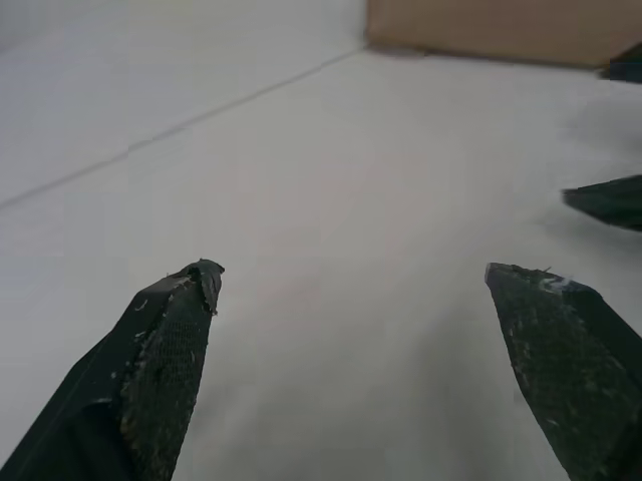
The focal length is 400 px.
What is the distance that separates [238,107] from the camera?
268 millimetres

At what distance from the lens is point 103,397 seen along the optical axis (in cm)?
5.7

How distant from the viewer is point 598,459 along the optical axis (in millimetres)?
63

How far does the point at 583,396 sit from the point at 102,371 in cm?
7.8

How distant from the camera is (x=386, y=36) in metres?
0.286

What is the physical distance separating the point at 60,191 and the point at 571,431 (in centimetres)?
25.2

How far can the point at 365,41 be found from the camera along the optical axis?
1.066 feet

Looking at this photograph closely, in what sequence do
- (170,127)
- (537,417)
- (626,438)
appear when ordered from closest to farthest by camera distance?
1. (626,438)
2. (537,417)
3. (170,127)

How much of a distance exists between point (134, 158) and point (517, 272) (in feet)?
0.731

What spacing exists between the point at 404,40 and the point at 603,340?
0.898ft

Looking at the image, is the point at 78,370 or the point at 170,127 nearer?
the point at 78,370

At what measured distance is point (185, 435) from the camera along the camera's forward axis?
7.7 cm

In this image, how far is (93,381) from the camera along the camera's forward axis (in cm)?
5.9

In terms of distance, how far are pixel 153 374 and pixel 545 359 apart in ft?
0.236

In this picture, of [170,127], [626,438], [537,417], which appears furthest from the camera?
[170,127]

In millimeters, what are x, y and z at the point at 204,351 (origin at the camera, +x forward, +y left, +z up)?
(91, 26, -25)

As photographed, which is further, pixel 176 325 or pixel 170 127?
pixel 170 127

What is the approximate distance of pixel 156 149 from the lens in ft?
0.798

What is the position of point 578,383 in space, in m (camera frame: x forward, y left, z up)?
(0.067, -0.044, -0.024)

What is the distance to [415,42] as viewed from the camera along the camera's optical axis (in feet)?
0.927

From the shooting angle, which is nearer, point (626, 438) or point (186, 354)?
point (626, 438)

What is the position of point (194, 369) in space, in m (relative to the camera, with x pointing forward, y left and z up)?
(0.084, 0.026, -0.027)

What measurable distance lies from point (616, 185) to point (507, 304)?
0.087m
